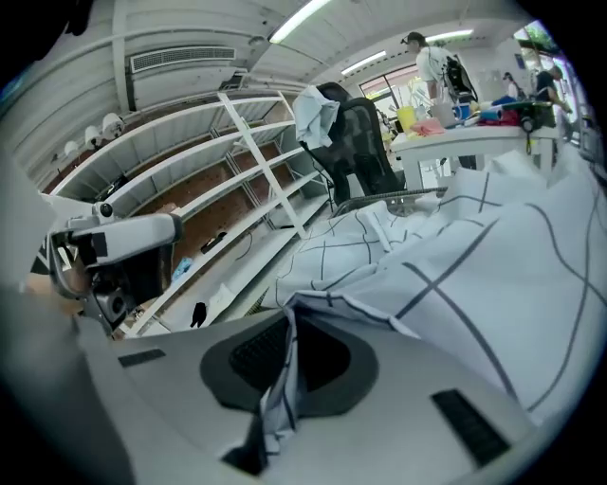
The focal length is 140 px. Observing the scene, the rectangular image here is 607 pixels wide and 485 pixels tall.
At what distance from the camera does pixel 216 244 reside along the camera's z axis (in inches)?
46.49

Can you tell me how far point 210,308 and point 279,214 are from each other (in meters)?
1.657

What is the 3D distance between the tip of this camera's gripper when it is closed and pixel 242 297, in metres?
1.472

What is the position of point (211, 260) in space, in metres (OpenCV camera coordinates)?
(-1.060, 0.246, 1.689)

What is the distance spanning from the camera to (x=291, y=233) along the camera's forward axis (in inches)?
69.29

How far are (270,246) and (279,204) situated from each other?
0.920 m

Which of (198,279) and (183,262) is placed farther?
(198,279)

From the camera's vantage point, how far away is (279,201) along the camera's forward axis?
1636 millimetres

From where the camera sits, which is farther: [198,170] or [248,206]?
[248,206]

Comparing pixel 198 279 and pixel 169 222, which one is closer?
pixel 169 222

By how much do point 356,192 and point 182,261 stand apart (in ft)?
4.895

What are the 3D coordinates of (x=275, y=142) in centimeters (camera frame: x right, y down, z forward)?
(-33.3, -176.3, 222.2)

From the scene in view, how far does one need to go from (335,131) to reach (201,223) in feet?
5.661

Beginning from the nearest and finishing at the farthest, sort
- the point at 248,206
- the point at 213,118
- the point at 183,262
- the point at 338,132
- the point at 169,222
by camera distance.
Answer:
the point at 169,222 → the point at 338,132 → the point at 183,262 → the point at 213,118 → the point at 248,206

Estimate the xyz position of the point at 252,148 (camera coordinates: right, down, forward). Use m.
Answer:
(-0.450, -1.018, 1.356)

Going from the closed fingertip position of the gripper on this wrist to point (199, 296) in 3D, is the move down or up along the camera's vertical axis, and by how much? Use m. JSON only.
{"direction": "down", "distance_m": 0.598}

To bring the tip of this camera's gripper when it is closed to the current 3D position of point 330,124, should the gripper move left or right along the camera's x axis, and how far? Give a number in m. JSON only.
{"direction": "right", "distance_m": 0.180}

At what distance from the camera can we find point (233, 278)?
1.494 metres

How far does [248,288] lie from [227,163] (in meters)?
1.682

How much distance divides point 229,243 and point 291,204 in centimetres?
130.8

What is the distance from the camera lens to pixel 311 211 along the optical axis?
2021 millimetres

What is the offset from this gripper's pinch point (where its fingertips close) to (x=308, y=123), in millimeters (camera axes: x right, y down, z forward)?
(77, -635, 476)

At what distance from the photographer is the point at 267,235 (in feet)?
6.740

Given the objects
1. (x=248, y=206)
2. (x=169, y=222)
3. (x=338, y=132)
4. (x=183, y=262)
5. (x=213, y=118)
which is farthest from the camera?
(x=248, y=206)

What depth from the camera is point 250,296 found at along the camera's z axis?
134.4 cm

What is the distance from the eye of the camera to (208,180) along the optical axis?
5.285ft

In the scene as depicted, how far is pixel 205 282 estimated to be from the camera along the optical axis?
158.1cm
